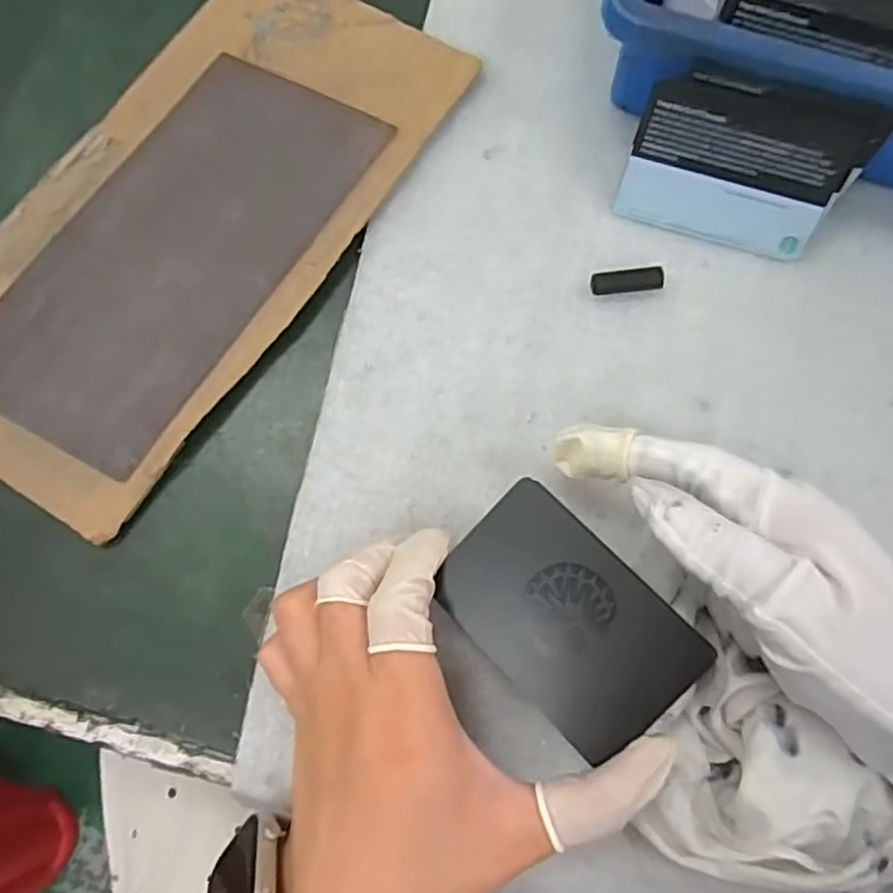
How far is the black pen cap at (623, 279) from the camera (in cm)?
30.5
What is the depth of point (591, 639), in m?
0.226
